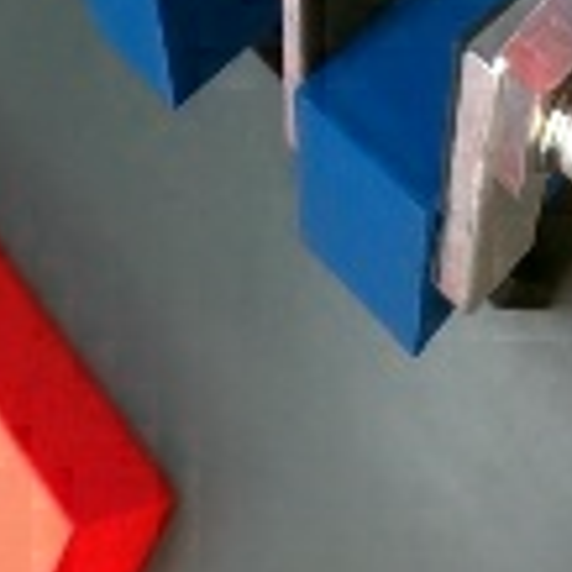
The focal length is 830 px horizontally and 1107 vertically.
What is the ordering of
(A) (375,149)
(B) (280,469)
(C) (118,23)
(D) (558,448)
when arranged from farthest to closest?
(B) (280,469), (D) (558,448), (C) (118,23), (A) (375,149)

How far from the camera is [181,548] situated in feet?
0.973

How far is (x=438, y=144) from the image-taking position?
0.146 meters

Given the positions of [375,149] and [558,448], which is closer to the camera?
[375,149]

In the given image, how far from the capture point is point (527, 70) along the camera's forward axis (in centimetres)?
11.4

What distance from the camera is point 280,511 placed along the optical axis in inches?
10.88

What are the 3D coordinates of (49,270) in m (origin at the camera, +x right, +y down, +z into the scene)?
(-0.092, -0.004, 0.331)

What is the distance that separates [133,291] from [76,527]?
79 millimetres

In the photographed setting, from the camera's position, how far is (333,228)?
0.530 ft

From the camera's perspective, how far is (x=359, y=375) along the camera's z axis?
10.36 inches

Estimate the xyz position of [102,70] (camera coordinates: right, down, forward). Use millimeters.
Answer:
(-69, -60, 320)

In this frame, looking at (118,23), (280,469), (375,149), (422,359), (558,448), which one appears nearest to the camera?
(375,149)

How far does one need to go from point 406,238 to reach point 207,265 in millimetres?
157

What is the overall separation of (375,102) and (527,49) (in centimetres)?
3.9

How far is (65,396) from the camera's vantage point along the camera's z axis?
29.9cm

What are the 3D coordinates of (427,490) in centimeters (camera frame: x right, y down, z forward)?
(4.4, 4.8, 25.1)

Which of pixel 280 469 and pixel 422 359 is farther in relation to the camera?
pixel 280 469

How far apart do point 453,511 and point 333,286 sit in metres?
0.067

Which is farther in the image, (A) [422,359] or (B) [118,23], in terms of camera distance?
(A) [422,359]

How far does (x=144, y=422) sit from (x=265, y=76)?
104 millimetres

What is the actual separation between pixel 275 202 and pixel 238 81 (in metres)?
0.035

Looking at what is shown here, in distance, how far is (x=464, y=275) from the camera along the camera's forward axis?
134mm

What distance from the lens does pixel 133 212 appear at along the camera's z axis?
311 millimetres
